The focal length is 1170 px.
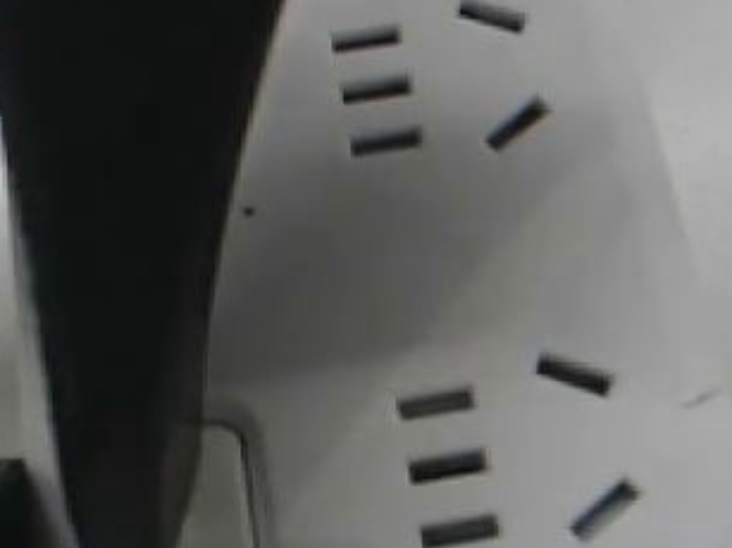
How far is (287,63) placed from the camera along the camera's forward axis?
0.123m

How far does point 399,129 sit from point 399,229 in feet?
0.036

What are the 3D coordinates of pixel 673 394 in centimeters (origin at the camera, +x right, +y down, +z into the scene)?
(2.9, 1.2, 11.2)

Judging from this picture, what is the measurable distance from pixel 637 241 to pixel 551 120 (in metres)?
0.015

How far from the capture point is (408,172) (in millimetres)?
118

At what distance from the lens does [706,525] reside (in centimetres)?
10.8

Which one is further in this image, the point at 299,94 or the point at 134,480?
the point at 299,94

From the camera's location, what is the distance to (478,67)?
0.401 feet

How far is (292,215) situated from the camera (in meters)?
0.117

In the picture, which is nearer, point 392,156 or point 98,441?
point 98,441

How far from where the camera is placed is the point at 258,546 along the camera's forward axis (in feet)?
0.352

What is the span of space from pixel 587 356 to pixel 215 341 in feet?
0.118

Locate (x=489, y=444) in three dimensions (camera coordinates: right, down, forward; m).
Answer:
(0.012, 0.016, 0.110)

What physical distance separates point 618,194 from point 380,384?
31 millimetres

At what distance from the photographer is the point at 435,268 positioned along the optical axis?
11.5 cm

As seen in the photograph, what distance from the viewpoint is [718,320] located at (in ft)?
0.477

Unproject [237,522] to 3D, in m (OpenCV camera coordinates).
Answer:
(-0.012, 0.023, 0.108)

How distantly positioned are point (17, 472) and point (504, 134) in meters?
0.059

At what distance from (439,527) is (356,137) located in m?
0.040

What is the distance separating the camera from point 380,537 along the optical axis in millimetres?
108

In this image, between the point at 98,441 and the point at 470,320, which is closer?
the point at 98,441
